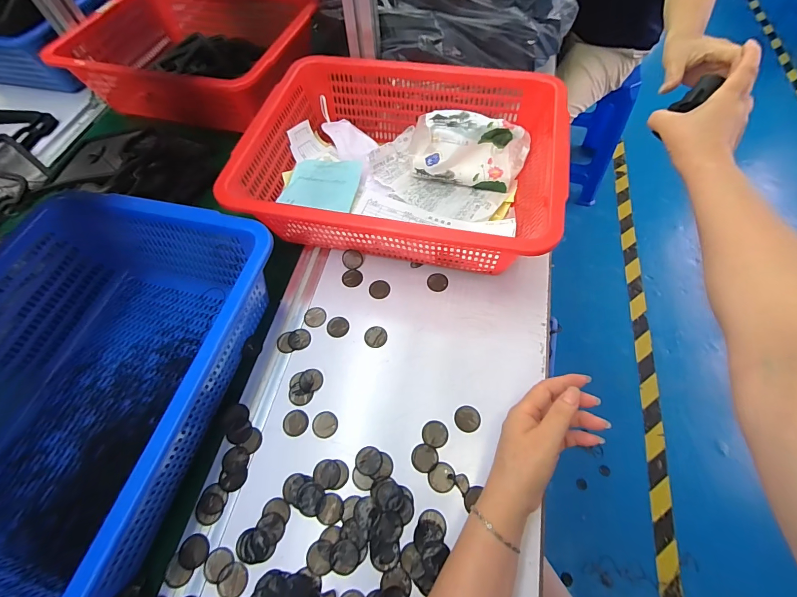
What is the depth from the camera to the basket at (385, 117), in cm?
50.6
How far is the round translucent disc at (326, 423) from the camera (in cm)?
39.9
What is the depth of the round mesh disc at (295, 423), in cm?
40.0
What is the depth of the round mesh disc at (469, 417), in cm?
39.6
